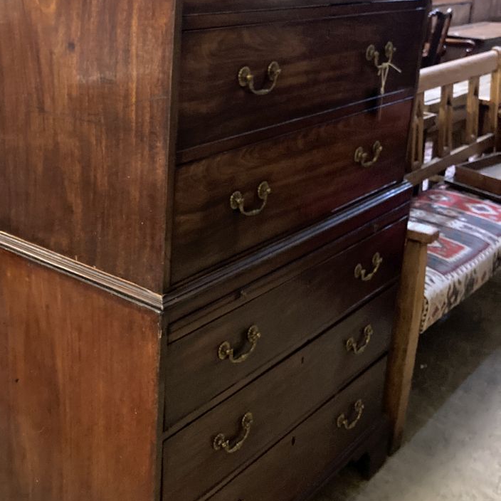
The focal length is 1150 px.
Roughly how long would you say the wooden leg at pixel (406, 329) is?
Answer:
around 59 centimetres
what depth is the wooden leg at pixel (406, 329) at
Answer:
around 299 centimetres
Could a parallel gripper set to 3 centimetres close around the wooden leg at pixel (406, 329)? Reply YES or NO.
Answer:
NO
